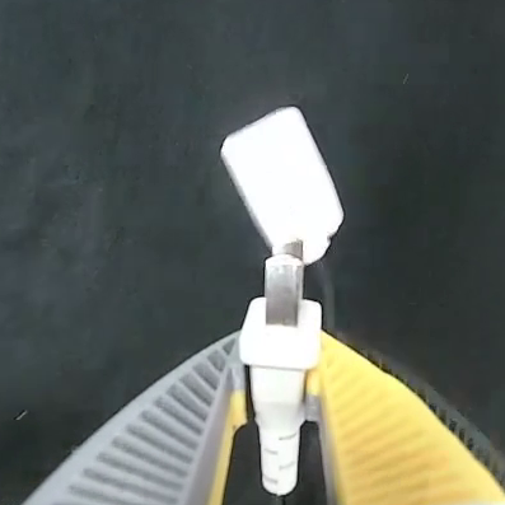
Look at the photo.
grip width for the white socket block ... 1.4 in
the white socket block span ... 2.4 in
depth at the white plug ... 4.7 in
